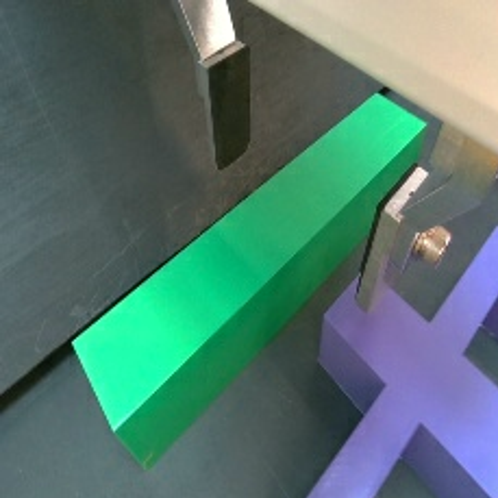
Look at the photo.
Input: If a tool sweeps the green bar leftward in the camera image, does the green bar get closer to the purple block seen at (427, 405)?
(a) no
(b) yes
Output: a
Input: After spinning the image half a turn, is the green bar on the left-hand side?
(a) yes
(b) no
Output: b
